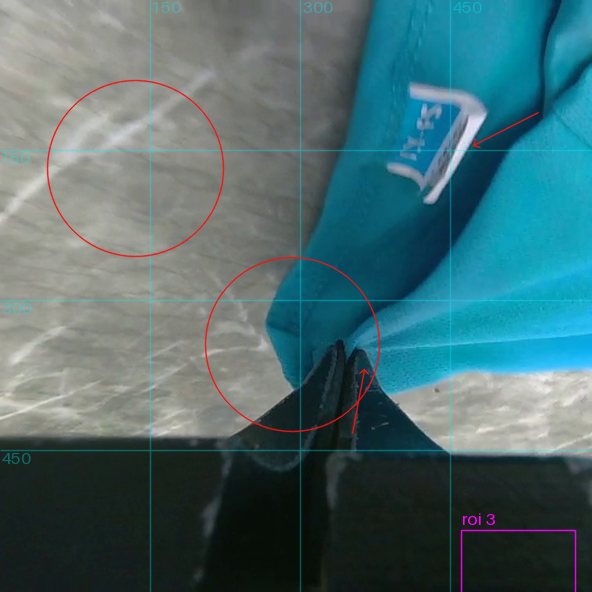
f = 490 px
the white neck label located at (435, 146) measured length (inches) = 1.0
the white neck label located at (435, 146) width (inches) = 0.7
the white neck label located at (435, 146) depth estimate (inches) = 5.0
